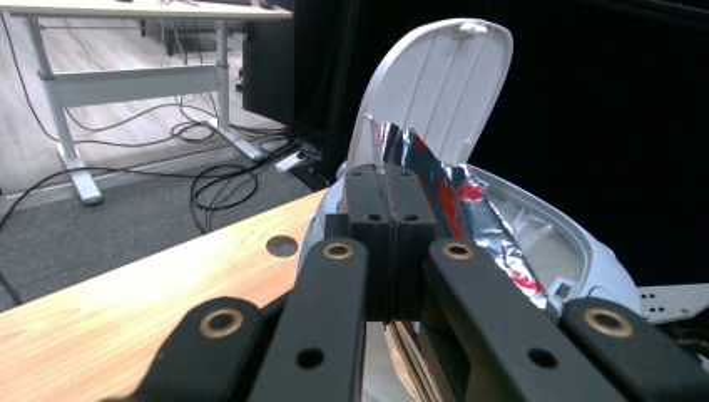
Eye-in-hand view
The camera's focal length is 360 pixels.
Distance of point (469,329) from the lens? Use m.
0.061 m.
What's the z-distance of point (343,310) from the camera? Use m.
0.061 m.
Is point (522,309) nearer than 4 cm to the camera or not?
No.
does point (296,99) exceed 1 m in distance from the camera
Yes.
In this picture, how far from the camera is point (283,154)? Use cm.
198.1 cm.
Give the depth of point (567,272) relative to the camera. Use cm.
27.3 cm.
